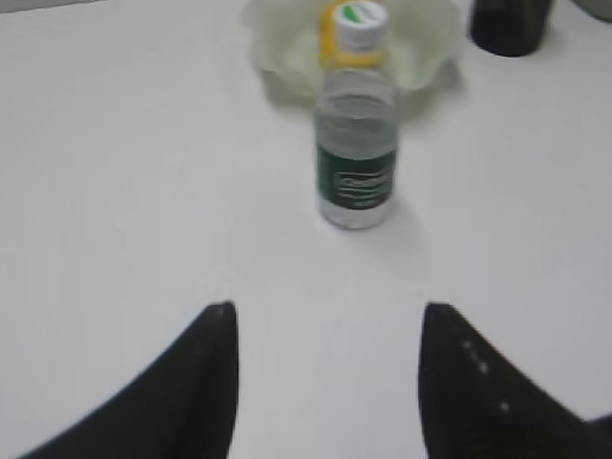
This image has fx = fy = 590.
<question>Report the depth value at the bottle seen at (x=354, y=117). (in cm) Return JSON.</question>
<answer>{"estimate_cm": 36.7}</answer>
<question>Report the depth value at pixel (x=175, y=454). (in cm) Return JSON.</question>
<answer>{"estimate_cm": 7.7}</answer>
<question>Report the depth value at pixel (x=351, y=15). (in cm) Return JSON.</question>
<answer>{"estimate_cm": 33.3}</answer>
